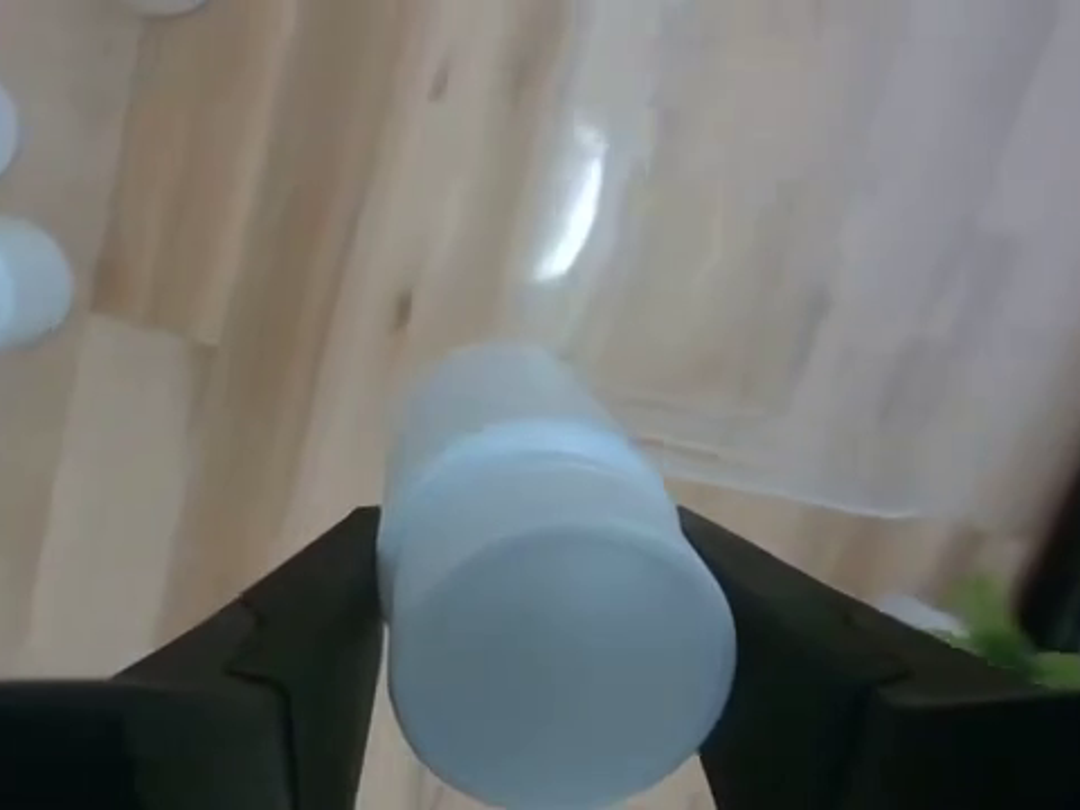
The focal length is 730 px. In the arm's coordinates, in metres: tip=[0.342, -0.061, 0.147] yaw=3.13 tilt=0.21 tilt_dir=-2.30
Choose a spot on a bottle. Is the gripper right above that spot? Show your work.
Bottle: at (550, 597)
Going straight down, the gripper lands at: (520, 533)
Gap right in the picture ≈ -0.006 m, ignoring height (the point only appears right of the landing spot because of the viewpoint)
Gap up in the picture ≈ 0.007 m, ignoring height (the point only appears below the landing spot because of the viewpoint)
Picture right, in the arm's axes = (cos(yaw), sin(yaw)) = (cos(3.13), sin(3.13)) = (-1.000, 0.012)
Picture up, in the arm's axes = (-sin(yaw), cos(yaw)) = (-0.012, -1.000)
Move = gap right × picture right + gap up × picture up = -0.006 × (-1.000, 0.012) + 0.007 × (-0.012, -1.000) = (0.006, -0.007) m
Goal = tip + move = (0.342, -0.061) + (0.006, -0.007) = (0.348, -0.068) m
Distance to move = √(0.006² + (-0.007)²) = 0.009 m
Lined up (within 0.02 m)? 0.009 < 0.02, so yes
